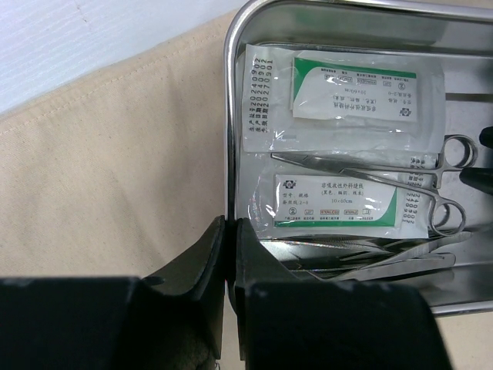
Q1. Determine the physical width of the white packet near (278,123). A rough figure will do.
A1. 55 mm

